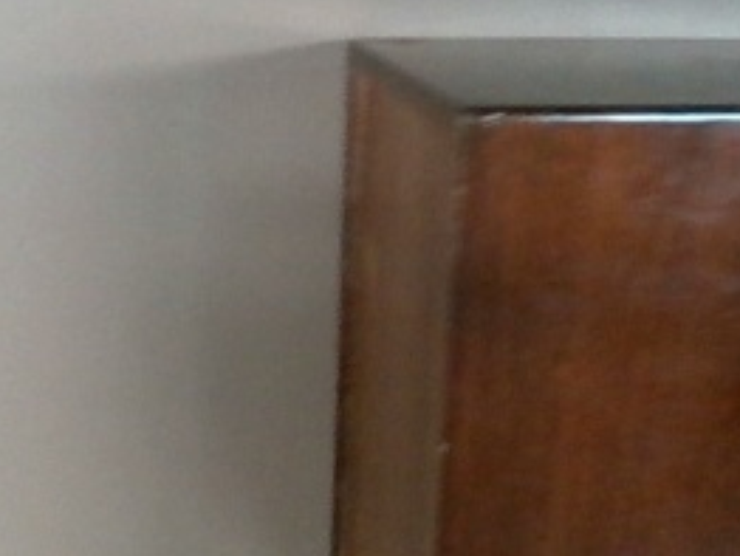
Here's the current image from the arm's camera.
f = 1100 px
From where the picture was taken, the spot at <549, 515> is about 15.3in away.
From where the picture was taken, the spot at <151, 198> is about 21.4in away.
From where the picture was taken, the spot at <569, 18> is about 21.9in away.
From where the picture was taken, the spot at <283, 416> is about 23.3in away.
From where the picture was taken, the spot at <713, 100> is about 14.5in away.
From where the picture was taken, the spot at <368, 117> is about 19.3in away.
The estimated depth of the spot at <707, 111> from the camera is 14.1in.
